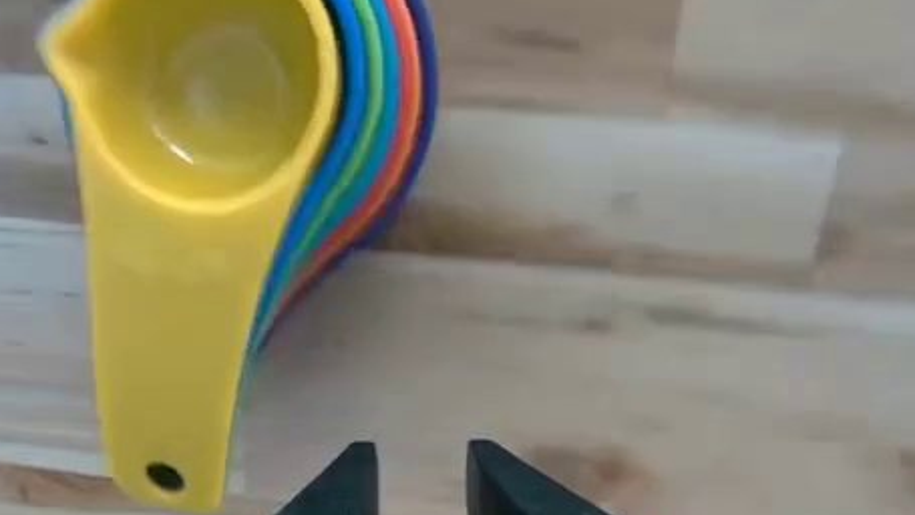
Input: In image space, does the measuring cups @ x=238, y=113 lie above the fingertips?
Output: yes
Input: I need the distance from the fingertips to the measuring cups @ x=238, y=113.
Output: around 85 mm
